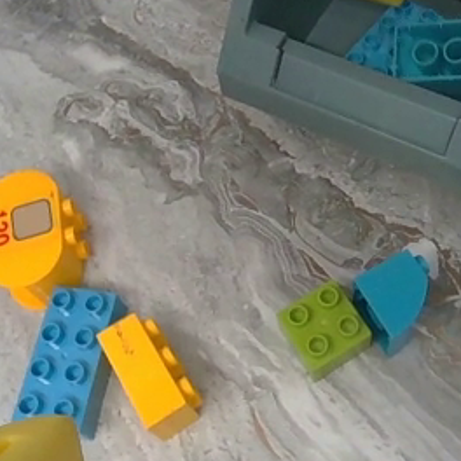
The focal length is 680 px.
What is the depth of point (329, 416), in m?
0.302
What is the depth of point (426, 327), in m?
0.319
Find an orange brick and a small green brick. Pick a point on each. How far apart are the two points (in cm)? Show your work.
Orange brick: at (152, 374), depth ≈ 28.5 cm
Small green brick: at (325, 327), depth ≈ 30.2 cm
Gap across the image ≈ 7.5 cm
Depth gap = 30.2 - 28.5 = 1.7 cm
Straight-line distance = √(gap across the image² + depth gap²) = √(7.5² + 1.7²) = 7.7 cm
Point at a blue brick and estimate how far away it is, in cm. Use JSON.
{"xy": [68, 357], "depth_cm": 30.4}
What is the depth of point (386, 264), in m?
0.302
